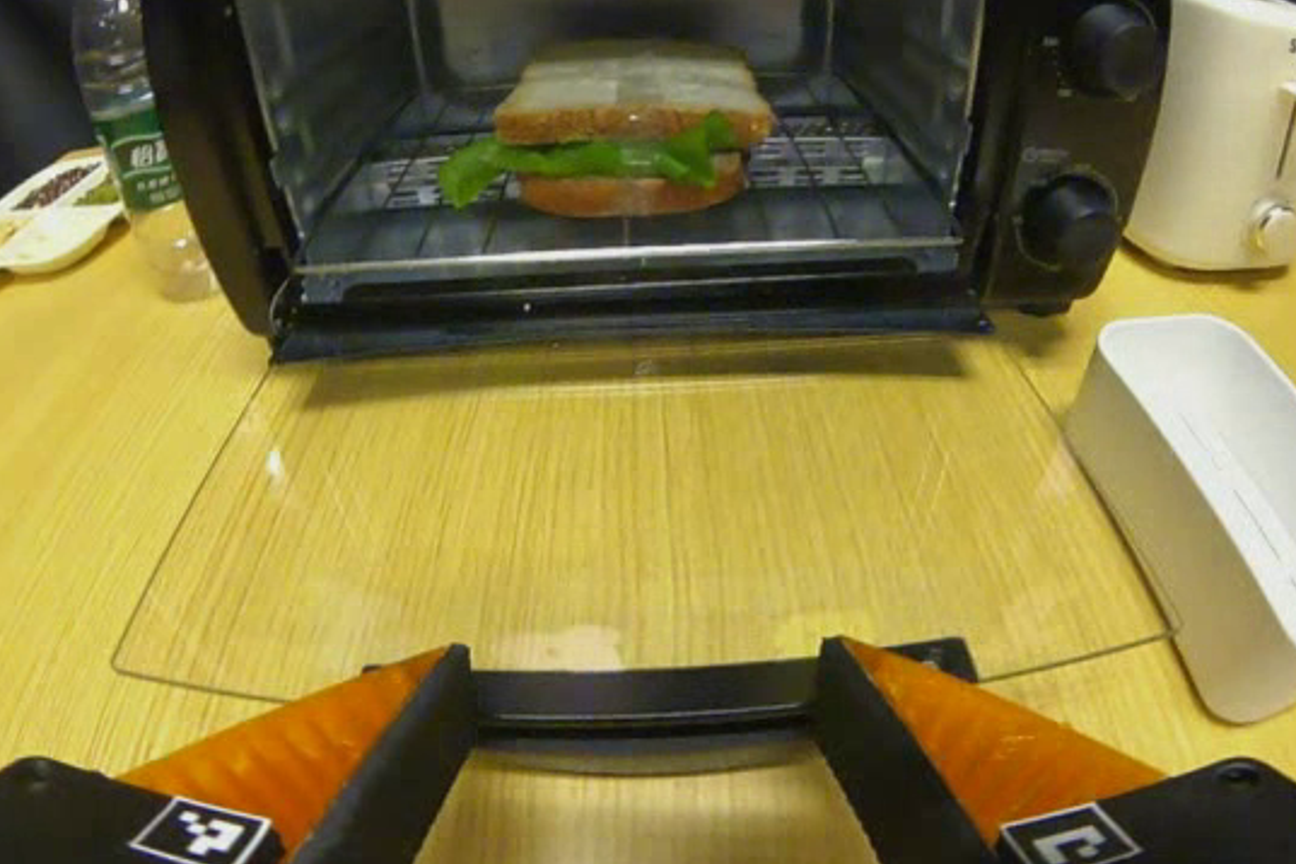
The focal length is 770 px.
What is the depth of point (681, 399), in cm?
25.9
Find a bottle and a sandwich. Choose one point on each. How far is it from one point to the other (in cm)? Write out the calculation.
Bottle: at (107, 18), depth ≈ 23.8 cm
Sandwich: at (633, 119), depth ≈ 25.9 cm
Gap across the image ≈ 23.6 cm
Depth gap = 25.9 − 23.8 = 2.1 cm
Total distance = √(gap across the image² + depth gap²) = √(23.6² + 2.1²) = 23.7 cm
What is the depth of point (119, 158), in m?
0.272
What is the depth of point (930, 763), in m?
0.093
